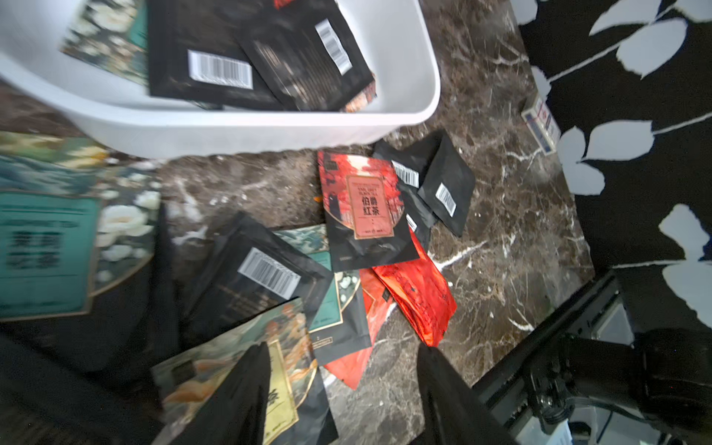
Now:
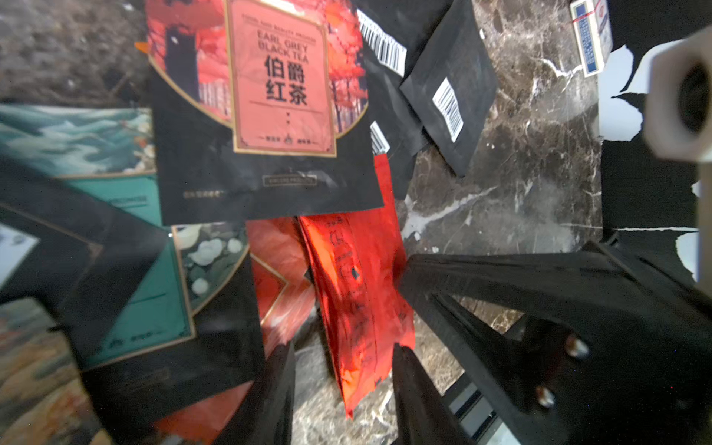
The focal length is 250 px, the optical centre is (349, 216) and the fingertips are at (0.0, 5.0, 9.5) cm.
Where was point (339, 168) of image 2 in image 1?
[395, 241]
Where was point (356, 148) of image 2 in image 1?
[401, 230]
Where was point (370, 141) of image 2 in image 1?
[407, 225]
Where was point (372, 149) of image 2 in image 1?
[408, 229]
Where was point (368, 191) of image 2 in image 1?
[410, 251]
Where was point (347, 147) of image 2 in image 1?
[397, 230]
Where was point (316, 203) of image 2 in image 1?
[388, 259]
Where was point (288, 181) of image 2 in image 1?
[375, 249]
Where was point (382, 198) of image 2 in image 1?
[418, 253]
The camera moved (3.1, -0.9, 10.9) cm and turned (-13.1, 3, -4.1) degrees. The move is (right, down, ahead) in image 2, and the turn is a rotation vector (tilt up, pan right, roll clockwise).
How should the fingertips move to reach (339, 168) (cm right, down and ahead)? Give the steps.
Match in image 1: (395, 241)
Lens distortion: small
Without the rotation = (395, 241) rotated by (13.1, -3, 4.1) degrees = (382, 186)
Shift in x = 382 − 339 = 43 px
Pixels from centre = 382 − 349 = 33 px
Depth = (focal length × move right − pixels from centre × move ahead) ÷ shift = (250 × 3.1 − 33 × 10.9) ÷ 43 = (775 − 359.7) ÷ 43 = 415.3 ÷ 43 = 9.7 cm
Right of the camera ≈ -0.4 cm
Down from the camera ≈ -1.7 cm
Offset = (right, down, depth) − fingertips = (-0.4, -1.7, 9.7) − (0.0, 5.0, 9.5) = (-0.4, -6.7, 0.2) cm
Would the fingertips close on that exact spot? no
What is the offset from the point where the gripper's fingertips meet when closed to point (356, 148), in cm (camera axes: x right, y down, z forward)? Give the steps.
Match in image 1: (401, 230)
Lens distortion: small
Without the rotation = (401, 230) rotated by (13.1, -3, 4.1) degrees = (389, 176)
Shift in x = 389 − 356 = 33 px
Pixels from centre = 389 − 349 = 40 px
Depth = (focal length × move right − pixels from centre × move ahead) ÷ shift = (250 × 3.1 − 40 × 10.9) ÷ 33 = (775 − 436) ÷ 33 = 339 ÷ 33 = 10.3 cm
Right of the camera ≈ 0.3 cm
Down from the camera ≈ -2.6 cm
Offset = (right, down, depth) − fingertips = (0.3, -2.6, 10.3) − (0.0, 5.0, 9.5) = (0.3, -7.6, 0.8) cm
Would the fingertips close on that exact spot? no
